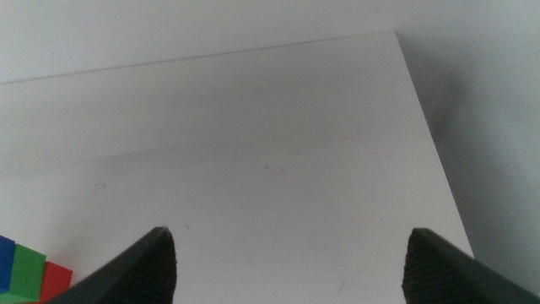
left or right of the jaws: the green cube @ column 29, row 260 The green cube @ column 29, row 260 is positioned to the gripper's left.
